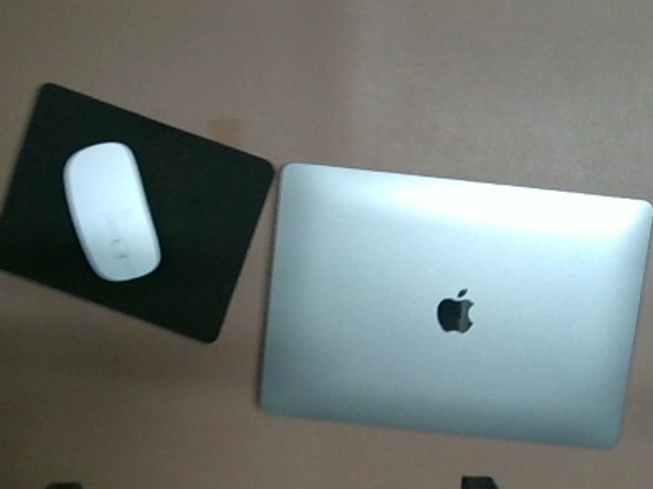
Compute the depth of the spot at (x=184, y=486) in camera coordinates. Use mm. 549
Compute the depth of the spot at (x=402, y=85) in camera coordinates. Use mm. 519
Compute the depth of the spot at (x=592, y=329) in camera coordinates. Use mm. 529
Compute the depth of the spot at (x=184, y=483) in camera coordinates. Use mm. 548
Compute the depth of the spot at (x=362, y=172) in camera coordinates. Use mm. 519
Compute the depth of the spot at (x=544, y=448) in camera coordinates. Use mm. 545
